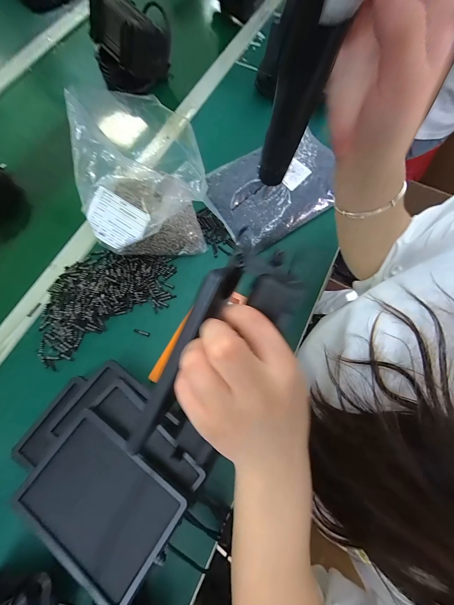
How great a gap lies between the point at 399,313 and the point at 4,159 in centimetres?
98.0

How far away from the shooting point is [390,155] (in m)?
0.193

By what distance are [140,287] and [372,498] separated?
37.8 centimetres

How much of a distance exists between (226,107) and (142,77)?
8.14 inches

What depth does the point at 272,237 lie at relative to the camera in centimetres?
43.3

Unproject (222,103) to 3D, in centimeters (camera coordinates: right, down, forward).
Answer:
(-0.9, -45.9, 57.0)

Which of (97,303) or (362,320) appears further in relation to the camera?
(97,303)

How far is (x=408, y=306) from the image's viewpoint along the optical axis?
0.713ft

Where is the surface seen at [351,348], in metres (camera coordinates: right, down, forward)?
(0.127, 0.047, 0.251)

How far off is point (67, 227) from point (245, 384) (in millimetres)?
623

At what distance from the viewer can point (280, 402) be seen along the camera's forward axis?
141 millimetres

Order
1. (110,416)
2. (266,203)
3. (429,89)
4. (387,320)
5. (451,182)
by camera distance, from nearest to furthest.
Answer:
(429,89) < (387,320) < (110,416) < (266,203) < (451,182)

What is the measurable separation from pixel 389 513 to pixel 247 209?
42.5 cm

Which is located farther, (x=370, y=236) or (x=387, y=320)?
(x=370, y=236)

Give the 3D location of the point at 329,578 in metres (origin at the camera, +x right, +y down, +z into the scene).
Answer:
(0.098, 0.264, 0.236)

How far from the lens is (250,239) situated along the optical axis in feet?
1.414

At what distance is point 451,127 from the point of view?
2.261 feet

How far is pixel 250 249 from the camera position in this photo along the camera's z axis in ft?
1.405

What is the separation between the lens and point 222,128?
61.2 cm

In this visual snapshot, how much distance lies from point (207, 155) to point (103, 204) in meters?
0.402

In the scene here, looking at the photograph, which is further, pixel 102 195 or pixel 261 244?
pixel 261 244

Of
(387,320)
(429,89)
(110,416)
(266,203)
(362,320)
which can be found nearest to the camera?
(429,89)

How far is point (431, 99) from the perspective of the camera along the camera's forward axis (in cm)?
16.5
